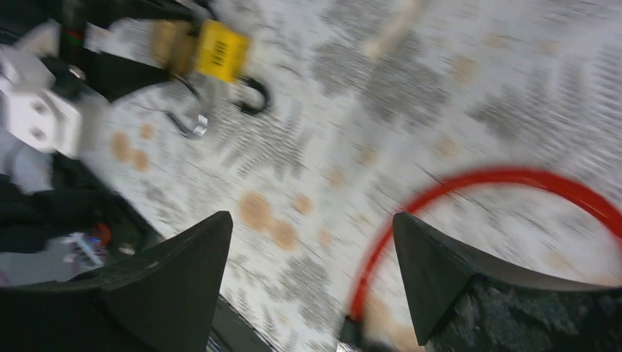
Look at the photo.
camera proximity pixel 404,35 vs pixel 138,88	pixel 404,35
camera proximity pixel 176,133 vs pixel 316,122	pixel 316,122
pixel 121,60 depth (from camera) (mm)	303
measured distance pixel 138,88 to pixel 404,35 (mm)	247
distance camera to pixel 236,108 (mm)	317
